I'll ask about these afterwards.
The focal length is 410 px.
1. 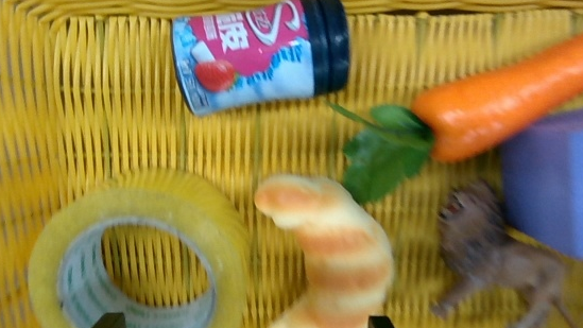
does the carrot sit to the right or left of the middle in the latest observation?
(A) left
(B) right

B

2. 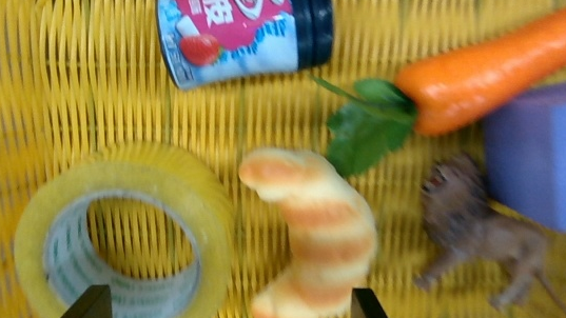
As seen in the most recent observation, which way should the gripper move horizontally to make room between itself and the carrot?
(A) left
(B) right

A

